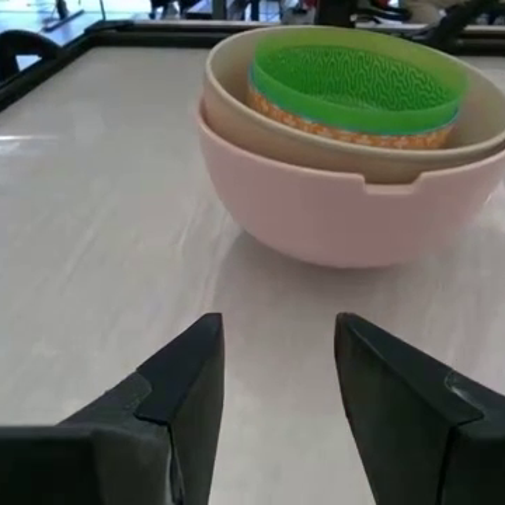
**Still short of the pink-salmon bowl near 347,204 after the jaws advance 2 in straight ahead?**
yes

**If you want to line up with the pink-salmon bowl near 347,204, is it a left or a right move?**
right

